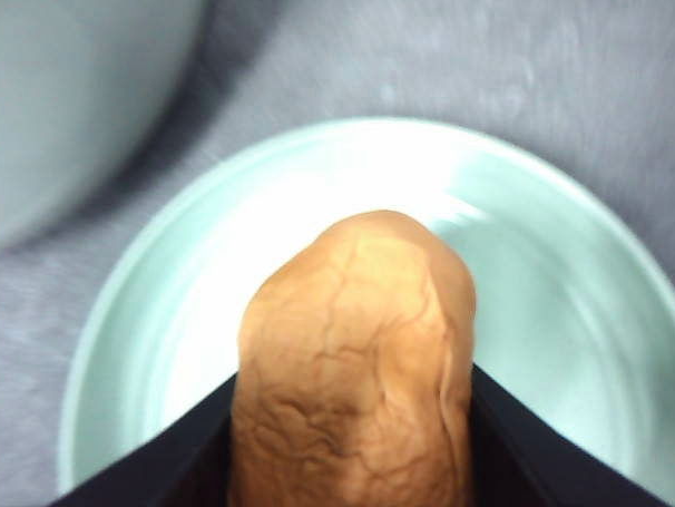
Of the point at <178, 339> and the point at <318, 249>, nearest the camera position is the point at <318, 249>.
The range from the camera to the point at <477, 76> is 20 centimeters.
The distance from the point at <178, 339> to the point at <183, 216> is 5 centimeters.
